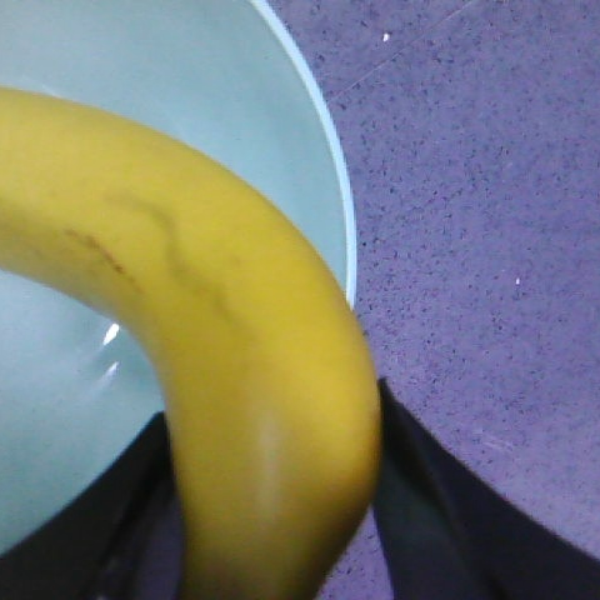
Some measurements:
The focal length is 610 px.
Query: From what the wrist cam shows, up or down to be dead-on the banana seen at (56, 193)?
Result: up
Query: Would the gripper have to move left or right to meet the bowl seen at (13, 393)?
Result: left
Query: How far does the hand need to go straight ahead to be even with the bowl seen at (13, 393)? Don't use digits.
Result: ten centimetres
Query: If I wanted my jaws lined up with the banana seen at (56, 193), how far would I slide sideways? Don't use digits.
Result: left four centimetres
